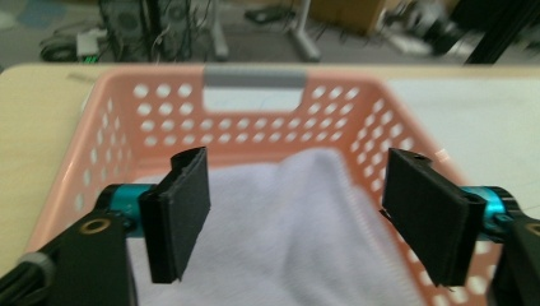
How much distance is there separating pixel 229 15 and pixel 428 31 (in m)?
1.602

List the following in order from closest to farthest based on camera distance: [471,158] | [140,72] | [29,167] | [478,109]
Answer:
[140,72]
[29,167]
[471,158]
[478,109]

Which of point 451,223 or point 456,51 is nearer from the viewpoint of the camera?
point 451,223

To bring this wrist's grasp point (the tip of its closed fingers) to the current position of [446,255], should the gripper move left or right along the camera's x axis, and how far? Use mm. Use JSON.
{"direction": "right", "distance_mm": 36}

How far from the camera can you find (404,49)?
7.014 feet

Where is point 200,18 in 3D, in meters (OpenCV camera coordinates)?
(-0.472, -0.912, 1.865)

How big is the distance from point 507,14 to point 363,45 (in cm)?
116.4

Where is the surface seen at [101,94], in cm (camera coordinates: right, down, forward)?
(-13.8, -4.7, 22.4)

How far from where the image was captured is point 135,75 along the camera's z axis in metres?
0.243

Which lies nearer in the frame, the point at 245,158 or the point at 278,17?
the point at 245,158

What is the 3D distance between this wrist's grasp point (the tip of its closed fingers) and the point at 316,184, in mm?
170

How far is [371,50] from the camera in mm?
2089

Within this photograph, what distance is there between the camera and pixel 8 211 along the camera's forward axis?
245mm

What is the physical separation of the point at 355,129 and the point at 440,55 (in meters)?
2.364

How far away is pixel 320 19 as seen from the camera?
221.7 centimetres

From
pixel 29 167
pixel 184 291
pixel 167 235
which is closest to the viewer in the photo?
pixel 167 235

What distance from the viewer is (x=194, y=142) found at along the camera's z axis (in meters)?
0.291

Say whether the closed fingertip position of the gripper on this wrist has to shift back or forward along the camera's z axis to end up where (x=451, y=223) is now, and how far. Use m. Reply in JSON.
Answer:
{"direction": "back", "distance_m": 0.044}

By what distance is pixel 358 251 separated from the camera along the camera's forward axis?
0.744 feet

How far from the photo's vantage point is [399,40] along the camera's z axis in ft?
7.210

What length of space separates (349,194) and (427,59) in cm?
228.6

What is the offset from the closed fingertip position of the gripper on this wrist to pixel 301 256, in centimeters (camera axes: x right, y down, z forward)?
(1.6, 7.8, 11.5)

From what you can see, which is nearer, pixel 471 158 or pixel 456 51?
pixel 471 158

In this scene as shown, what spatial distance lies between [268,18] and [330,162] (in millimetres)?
2143

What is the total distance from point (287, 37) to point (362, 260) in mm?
2055

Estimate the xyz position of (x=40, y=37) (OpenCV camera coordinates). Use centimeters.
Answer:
(-131.2, -65.8, 156.4)

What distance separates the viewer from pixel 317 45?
2.007 m
